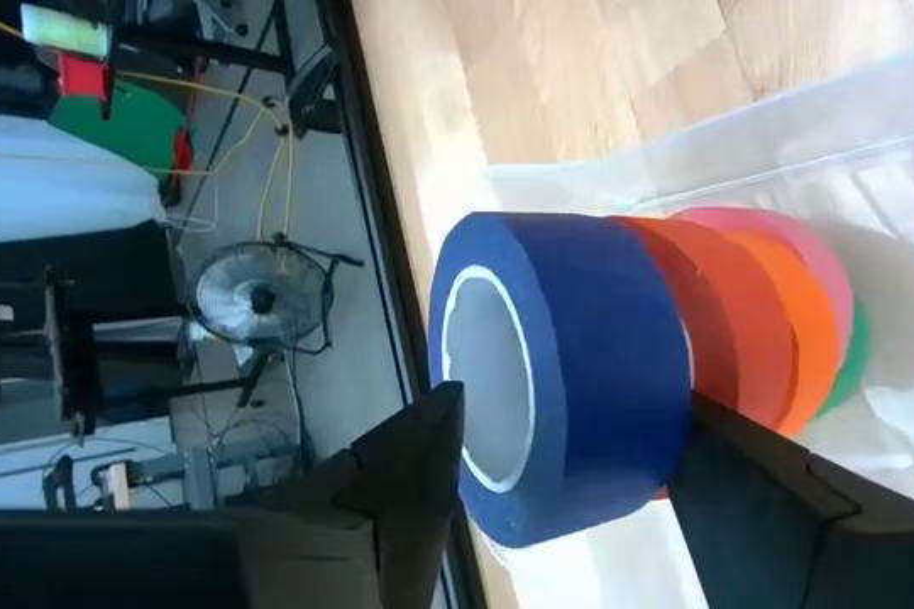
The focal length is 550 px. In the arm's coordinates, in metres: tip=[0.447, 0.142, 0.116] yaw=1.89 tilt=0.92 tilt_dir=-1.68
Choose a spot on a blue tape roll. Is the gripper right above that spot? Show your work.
Blue tape roll: pixel (552, 389)
Spot straight below the gripper: (558, 405)
Gap right in the picture: about 0.018 m
Gap up in the picture: about 0.007 m
Picture right, in the arm's axes = (cos(yaw), sin(yaw)) = (cos(1.89), sin(1.89)) = (-0.314, 0.949)
Picture up, in the arm's axes = (-sin(yaw), cos(yaw)) = (-0.949, -0.314)
Move = gap right * picture right + gap up * picture up = 0.018 * (-0.314, 0.949) + 0.007 * (-0.949, -0.314) = (-0.012, 0.015) m
Goal = tip + move = (0.447, 0.142) + (-0.012, 0.015) = (0.435, 0.157) m
Distance to move = sqrt((-0.012)^2 + 0.015^2) = 0.019 m
Lined up (within 0.02 m)? 0.019 < 0.02, so yes
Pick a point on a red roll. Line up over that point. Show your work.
Red roll: pixel (743, 318)
Spot straight below the gripper: (558, 405)
Gap right in the picture: about 0.024 m
Gap up in the picture: about 0.017 m
Picture right, in the arm's axes = (cos(yaw), sin(yaw)) = (cos(1.89), sin(1.89)) = (-0.314, 0.949)
Picture up, in the arm's axes = (-sin(yaw), cos(yaw)) = (-0.949, -0.314)
Move = gap right * picture right + gap up * picture up = 0.024 * (-0.314, 0.949) + 0.017 * (-0.949, -0.314) = (-0.024, 0.017) m
Goal = tip + move = (0.447, 0.142) + (-0.024, 0.017) = (0.423, 0.159) m
Distance to move = sqrt((-0.024)^2 + 0.017^2) = 0.029 m
Lined up to begin with (within 0.02 m)? 0.029 >= 0.02, so no
